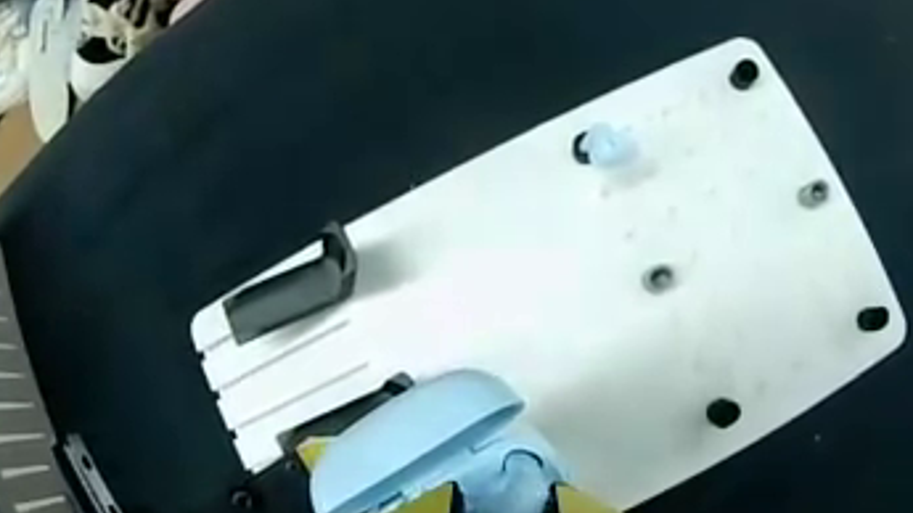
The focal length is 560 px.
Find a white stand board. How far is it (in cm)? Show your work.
Pixel: (509, 268)
Endpoints: (463, 167), (636, 504)
Span in pixels = √((636 − 463)² + (504 − 167)²) = 379 px
Physical span ≈ 15.8 cm
Depth = focal length × physical span ÷ span in pixels = 560 × 15.8 ÷ 379 = 23.3 cm
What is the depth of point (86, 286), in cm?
25.8
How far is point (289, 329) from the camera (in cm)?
23.3
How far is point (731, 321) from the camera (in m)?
0.214
